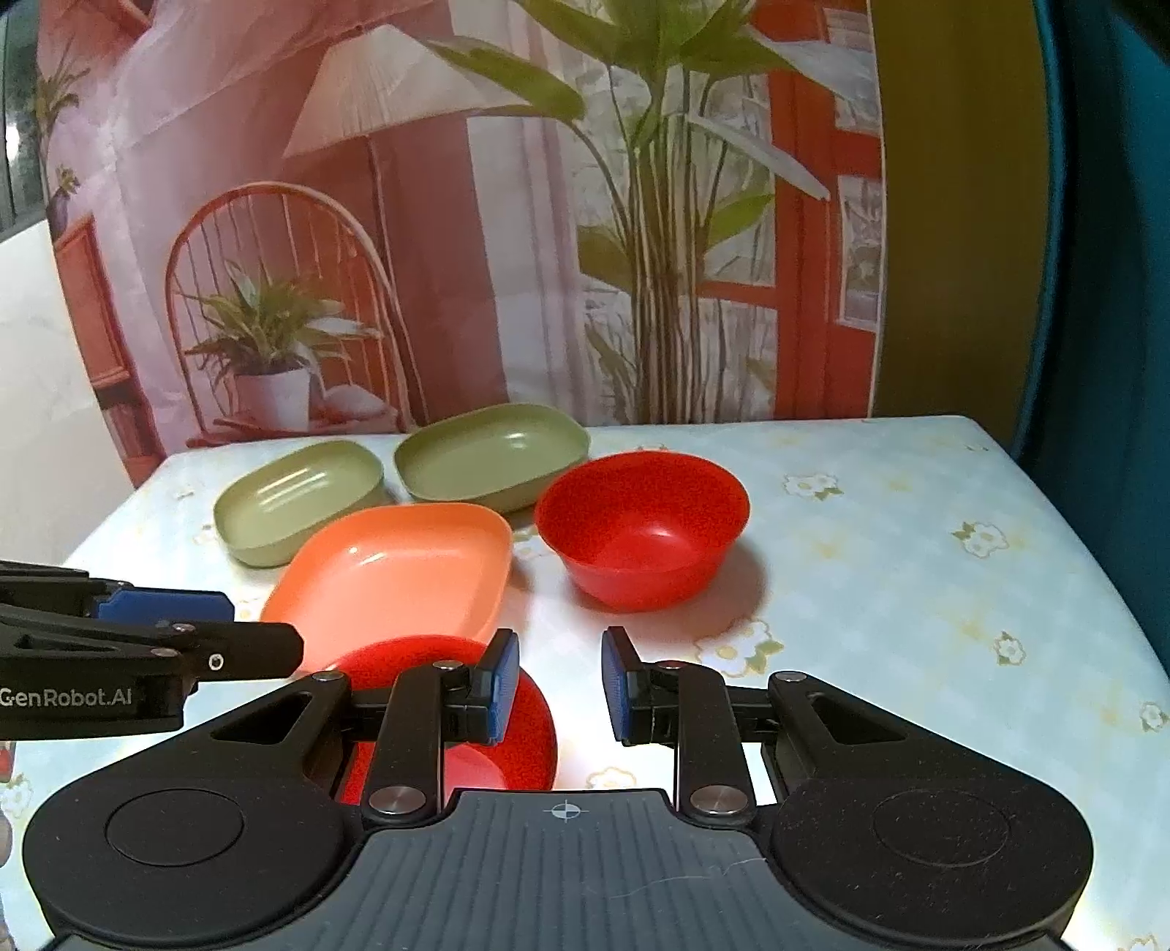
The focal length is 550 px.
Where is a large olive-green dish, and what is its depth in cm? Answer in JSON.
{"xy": [493, 457], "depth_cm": 45.4}
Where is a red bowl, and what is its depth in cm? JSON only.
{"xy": [643, 529], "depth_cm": 34.2}
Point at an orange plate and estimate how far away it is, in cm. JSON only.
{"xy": [387, 573], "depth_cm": 33.9}
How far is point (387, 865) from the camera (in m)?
0.045
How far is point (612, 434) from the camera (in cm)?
49.0
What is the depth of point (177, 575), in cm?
37.7
